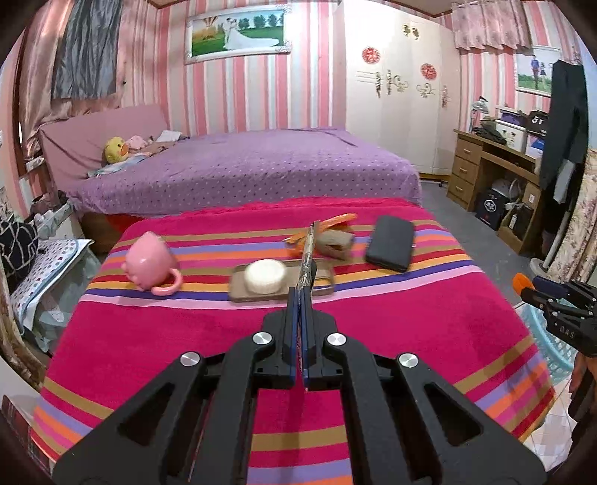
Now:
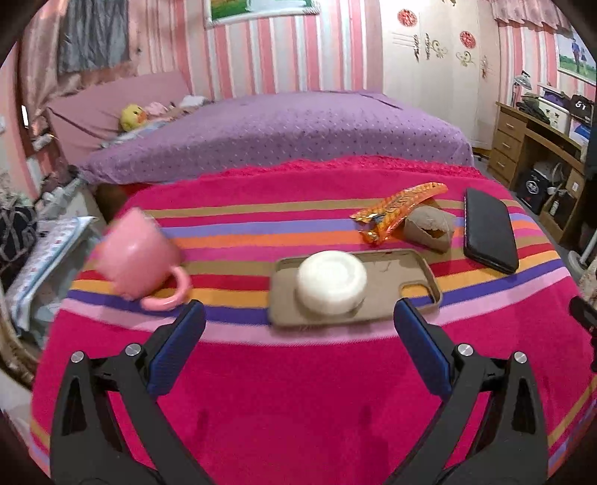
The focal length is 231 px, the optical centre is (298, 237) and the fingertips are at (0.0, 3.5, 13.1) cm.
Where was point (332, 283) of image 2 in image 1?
[264, 276]
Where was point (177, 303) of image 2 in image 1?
[174, 290]
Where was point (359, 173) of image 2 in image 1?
[296, 210]
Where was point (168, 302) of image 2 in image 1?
[169, 289]
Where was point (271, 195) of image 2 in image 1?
[234, 227]
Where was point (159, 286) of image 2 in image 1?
[162, 282]
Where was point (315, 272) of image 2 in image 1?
[255, 270]
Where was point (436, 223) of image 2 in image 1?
[335, 240]
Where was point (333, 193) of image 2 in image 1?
[276, 224]
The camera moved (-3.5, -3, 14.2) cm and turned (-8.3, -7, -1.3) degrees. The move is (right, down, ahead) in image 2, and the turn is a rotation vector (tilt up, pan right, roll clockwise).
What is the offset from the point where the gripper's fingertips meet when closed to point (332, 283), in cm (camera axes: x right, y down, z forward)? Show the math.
In image 1: (264, 276)
Lens distortion: small
With the camera's turn undone = (264, 276) rotated by (8.3, 7, 1.3) degrees = (292, 241)
Shift in y = 241 - 283 = -42 px
Pixels from centre = 241 - 237 = 4 px
Depth = (focal length · move down - pixels from centre · move ahead) / shift = (231 · (-3) - 4 · 14.2) / (-42) = (-693 - 56.8) / (-42) = -749.8 / (-42) = 17.9 cm
Right of the camera = (x - centre x) · depth / focal length = (332 - 298) · 17.9 / 231 = 2.6 cm
Down from the camera = (y - centre y) · depth / focal length = (283 - 237) · 17.9 / 231 = 3.6 cm
From the fingertips = (right, down, depth) - fingertips = (2.6, 3.6, 17.9) - (0.0, 3.5, 13.1) = (2.6, 0.1, 4.8) cm
Between the fingers? no
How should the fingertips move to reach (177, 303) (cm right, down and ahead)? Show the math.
In image 1: (174, 290)
Lens distortion: significant, but it mostly cancels in the depth
With the camera's turn undone = (174, 290) rotated by (8.3, 7, 1.3) degrees = (210, 251)
Shift in y = 251 - 303 = -52 px
Pixels from centre = 251 - 237 = 14 px
Depth = (focal length · move down - pixels from centre · move ahead) / shift = (231 · (-3) - 14 · 14.2) / (-52) = (-693 - 198.8) / (-52) = -891.8 / (-52) = 17.1 cm
Right of the camera ≈ -10.2 cm
Down from the camera ≈ 5.7 cm
From the fingertips = (right, down, depth) - fingertips = (-10.2, 5.7, 17.1) - (0.0, 3.5, 13.1) = (-10.2, 2.2, 4.0) cm
Between the fingers? no
